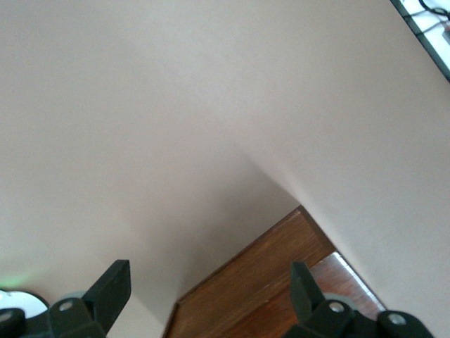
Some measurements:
[request] Teleop check — nudging the hand 0.1 meters forward, would it still be short of the box @ (266, 282)? Return a boolean.
[reply] true
[request] Should the TCP slide left or right to align with the box @ (266, 282)?
[reply] right
[request] Gripper-frame vertical error to the box @ (266, 282), in metres?
[reply] down: 0.118
